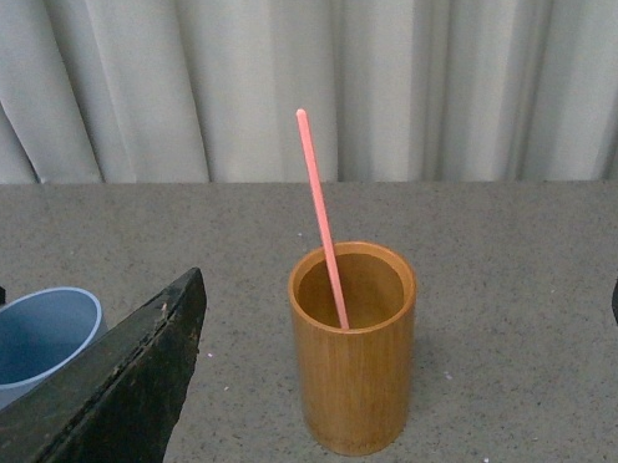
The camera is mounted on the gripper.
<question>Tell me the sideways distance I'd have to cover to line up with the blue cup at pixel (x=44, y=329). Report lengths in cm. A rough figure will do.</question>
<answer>23 cm to the left.</answer>
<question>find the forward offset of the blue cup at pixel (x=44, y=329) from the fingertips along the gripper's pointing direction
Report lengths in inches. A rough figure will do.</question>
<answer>6 in.</answer>
